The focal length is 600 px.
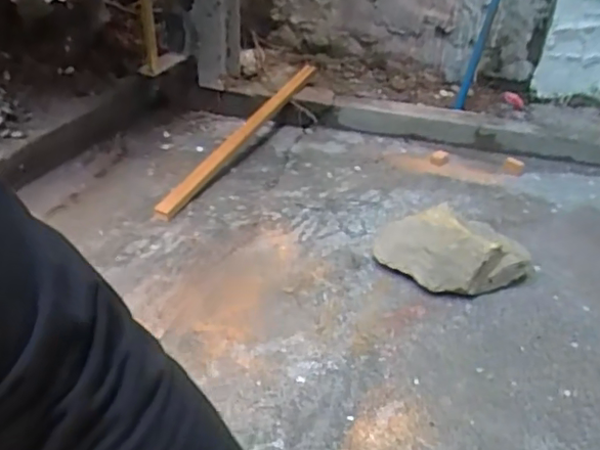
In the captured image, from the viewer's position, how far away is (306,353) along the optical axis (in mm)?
776

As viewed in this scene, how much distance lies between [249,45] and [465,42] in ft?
1.869

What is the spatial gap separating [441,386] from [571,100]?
98.0 centimetres

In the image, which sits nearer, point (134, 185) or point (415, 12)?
point (134, 185)

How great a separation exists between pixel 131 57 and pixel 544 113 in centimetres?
103.3

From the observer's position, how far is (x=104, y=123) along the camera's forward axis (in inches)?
54.28

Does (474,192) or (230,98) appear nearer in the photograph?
(474,192)

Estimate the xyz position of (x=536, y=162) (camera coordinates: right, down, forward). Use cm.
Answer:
(51.9, -13.8, 131.9)

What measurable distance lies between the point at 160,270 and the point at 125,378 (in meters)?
0.677

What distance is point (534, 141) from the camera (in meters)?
1.316

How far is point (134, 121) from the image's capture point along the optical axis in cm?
139.9

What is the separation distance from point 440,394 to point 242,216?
0.490m

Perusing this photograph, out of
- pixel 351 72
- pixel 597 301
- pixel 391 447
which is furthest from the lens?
pixel 351 72

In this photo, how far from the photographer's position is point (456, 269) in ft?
2.870

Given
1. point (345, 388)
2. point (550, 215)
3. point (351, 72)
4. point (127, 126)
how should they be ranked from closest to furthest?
point (345, 388) → point (550, 215) → point (127, 126) → point (351, 72)

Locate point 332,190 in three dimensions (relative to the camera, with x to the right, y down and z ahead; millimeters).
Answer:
(63, -66, 1163)

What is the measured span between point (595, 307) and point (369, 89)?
0.785 metres

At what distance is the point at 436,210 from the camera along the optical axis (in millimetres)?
964

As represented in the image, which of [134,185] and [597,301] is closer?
[597,301]

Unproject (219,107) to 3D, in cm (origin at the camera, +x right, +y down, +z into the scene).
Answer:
(-20.0, -29.2, 149.2)

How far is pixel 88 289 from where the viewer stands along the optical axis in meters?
0.249

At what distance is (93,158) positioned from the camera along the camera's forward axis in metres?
1.287

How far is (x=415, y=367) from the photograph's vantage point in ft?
2.512
